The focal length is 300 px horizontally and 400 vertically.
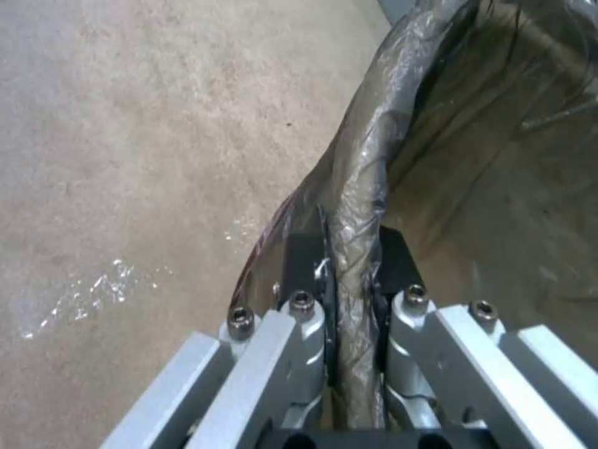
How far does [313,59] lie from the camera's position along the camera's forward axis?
28.54 inches

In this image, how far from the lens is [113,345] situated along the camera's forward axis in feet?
1.144

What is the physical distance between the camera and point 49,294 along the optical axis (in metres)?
0.342

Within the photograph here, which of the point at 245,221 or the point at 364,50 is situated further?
the point at 364,50

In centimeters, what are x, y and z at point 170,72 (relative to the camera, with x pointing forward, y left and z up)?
(52.8, 22.1, 20.4)

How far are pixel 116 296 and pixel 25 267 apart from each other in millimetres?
95

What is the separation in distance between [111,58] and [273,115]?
28.0 cm

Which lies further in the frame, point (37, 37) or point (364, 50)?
point (364, 50)

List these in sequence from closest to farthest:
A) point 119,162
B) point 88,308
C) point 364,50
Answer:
point 88,308 < point 119,162 < point 364,50

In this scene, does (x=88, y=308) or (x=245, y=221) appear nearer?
(x=88, y=308)

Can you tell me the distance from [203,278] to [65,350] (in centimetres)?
16.2

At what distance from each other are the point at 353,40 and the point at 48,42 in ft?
2.216

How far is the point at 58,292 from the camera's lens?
0.346 m

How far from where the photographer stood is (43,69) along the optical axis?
0.432 m

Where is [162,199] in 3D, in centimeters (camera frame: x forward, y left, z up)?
(43.9, 19.4, 3.2)

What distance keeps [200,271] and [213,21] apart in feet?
1.364

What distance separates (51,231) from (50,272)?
0.130 feet

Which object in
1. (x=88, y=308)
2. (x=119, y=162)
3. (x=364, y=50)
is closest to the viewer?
(x=88, y=308)

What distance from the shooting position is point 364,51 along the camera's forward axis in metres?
0.842

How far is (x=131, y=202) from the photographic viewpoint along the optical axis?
41.8 cm

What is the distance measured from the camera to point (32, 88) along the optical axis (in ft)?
1.362

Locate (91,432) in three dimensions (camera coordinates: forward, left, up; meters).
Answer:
(0.311, 0.211, -0.156)

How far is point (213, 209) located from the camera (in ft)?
1.543
